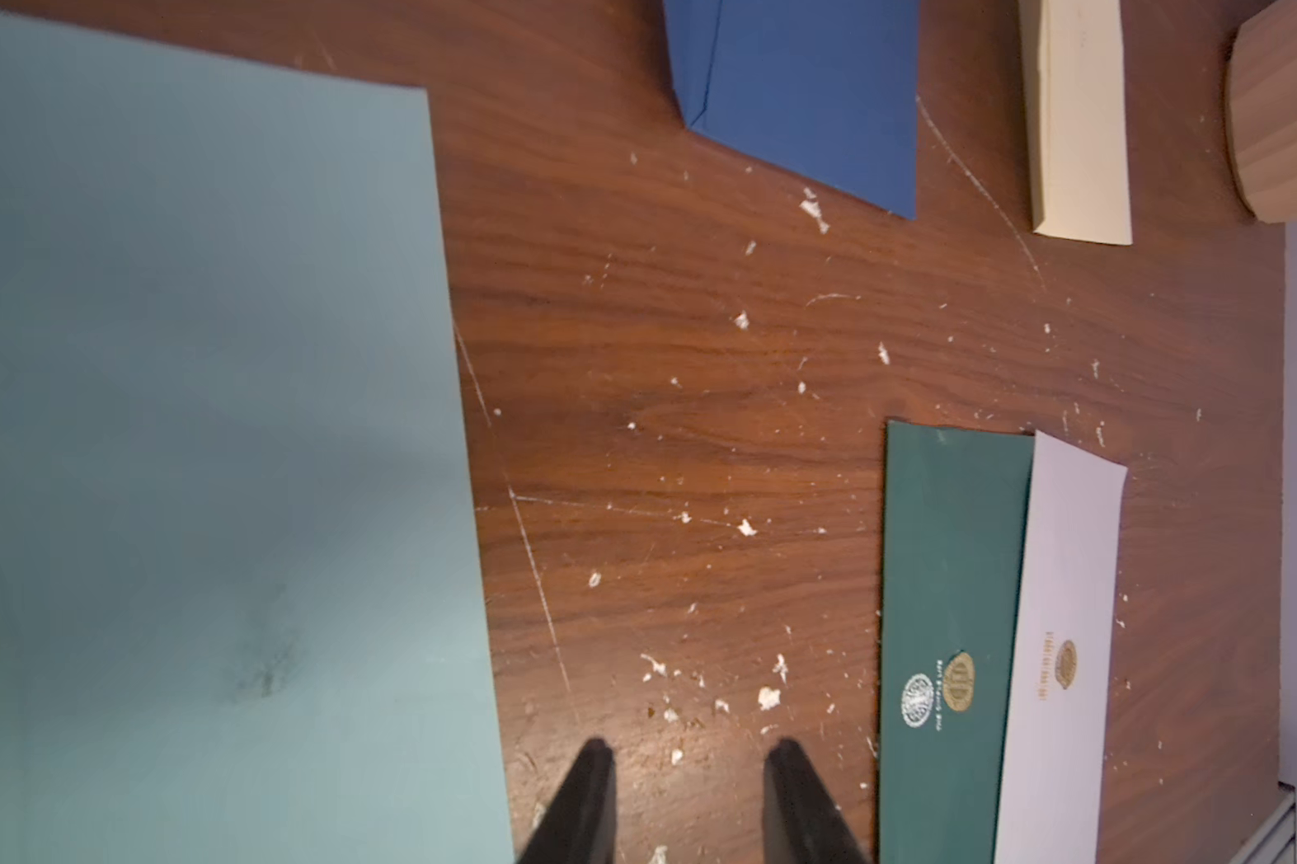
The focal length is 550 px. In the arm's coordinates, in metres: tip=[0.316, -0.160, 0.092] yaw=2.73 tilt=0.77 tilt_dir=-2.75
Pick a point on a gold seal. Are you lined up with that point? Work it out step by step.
Gold seal: at (961, 669)
Spot straight below the gripper: (546, 646)
Gap right in the image: about 0.196 m
Gap up in the image: about -0.042 m
Image right, in the arm's axes = (cos(yaw), sin(yaw)) = (cos(2.73), sin(2.73)) = (-0.916, 0.400)
Image up, in the arm's axes = (-sin(yaw), cos(yaw)) = (-0.400, -0.916)
Move = gap right * image right + gap up * image up = 0.196 * (-0.916, 0.400) + (-0.042) * (-0.400, -0.916) = (-0.163, 0.117) m
New position = tip + move = (0.316, -0.160) + (-0.163, 0.117) = (0.153, -0.043) m
Length of the move = sqrt((-0.163)^2 + 0.117^2) = 0.201 m
Lined up (within 0.02 m)? 0.201 >= 0.02, so no
